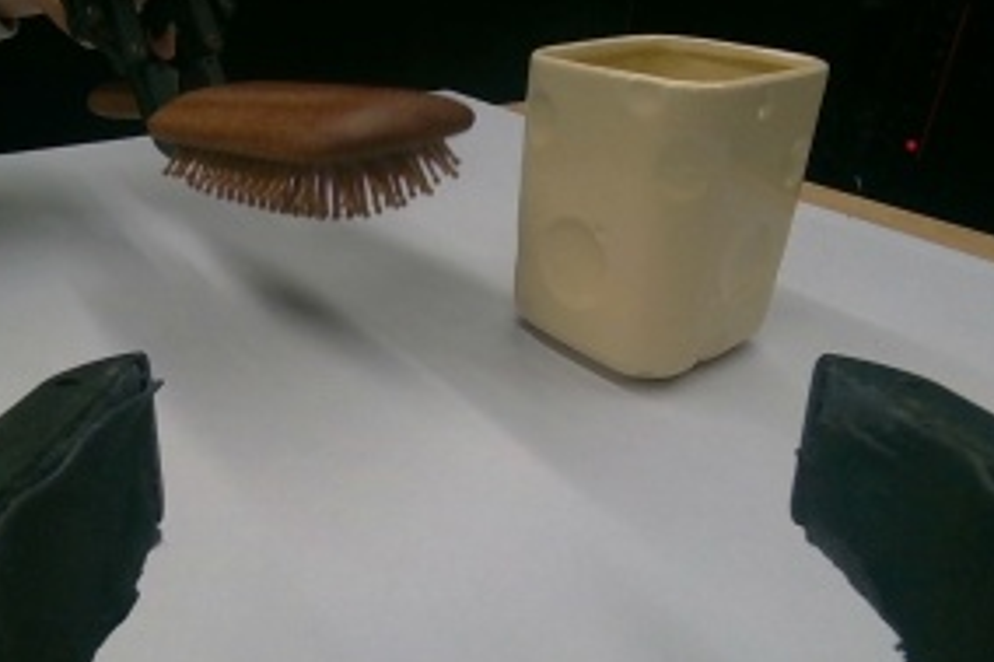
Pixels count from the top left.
Query: With image x growing to the right, if the target is the cup and the gripper is at the hairbrush, is the error (target x minus gripper x) positive or negative?
Result: Positive
Query: With a barrier placed midway between the cup and the hairbrush, which side of it in the image, left or right, would the arm reach to grab the cup?
Result: Right
